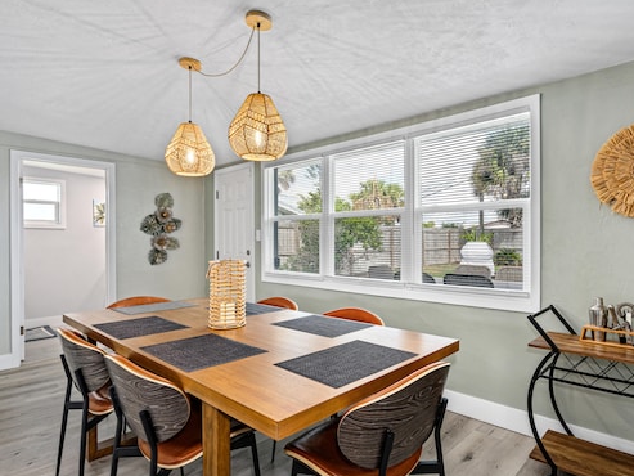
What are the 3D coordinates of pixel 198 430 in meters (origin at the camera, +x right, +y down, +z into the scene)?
(-0.49, 0.82, 1.64)

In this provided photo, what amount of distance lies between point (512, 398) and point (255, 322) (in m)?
1.81

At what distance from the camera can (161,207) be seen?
5024 mm

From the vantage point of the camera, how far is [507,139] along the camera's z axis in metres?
2.59

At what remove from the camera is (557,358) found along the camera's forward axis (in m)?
2.14

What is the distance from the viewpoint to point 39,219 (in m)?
5.70

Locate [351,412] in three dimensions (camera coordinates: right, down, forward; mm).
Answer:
(110, 536, 1149)

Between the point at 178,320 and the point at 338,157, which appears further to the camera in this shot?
the point at 338,157

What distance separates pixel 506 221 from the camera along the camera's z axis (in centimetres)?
258

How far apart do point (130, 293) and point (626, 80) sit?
511 cm

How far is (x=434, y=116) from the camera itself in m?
2.94

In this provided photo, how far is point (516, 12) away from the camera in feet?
5.47

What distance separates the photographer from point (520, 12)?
166 cm

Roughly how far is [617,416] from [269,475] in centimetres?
201

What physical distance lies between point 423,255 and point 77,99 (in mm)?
2979

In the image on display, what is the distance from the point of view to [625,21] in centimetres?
167

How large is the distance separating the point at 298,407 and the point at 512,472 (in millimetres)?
1663

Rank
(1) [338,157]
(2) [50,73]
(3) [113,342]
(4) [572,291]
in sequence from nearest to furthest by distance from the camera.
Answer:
(3) [113,342] → (4) [572,291] → (2) [50,73] → (1) [338,157]

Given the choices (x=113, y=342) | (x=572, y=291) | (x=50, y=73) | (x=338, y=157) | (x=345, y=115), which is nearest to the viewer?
(x=113, y=342)

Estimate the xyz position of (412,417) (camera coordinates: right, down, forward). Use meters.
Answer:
(0.32, 0.60, 1.22)

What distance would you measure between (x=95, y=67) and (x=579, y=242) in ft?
10.6

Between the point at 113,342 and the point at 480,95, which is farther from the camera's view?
the point at 480,95
